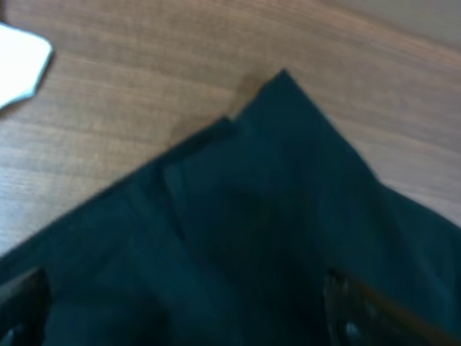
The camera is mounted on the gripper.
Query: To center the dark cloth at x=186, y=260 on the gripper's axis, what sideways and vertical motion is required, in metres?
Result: Left: 0.001 m, then down: 0.055 m
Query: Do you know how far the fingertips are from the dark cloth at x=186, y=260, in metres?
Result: Around 0.090 m
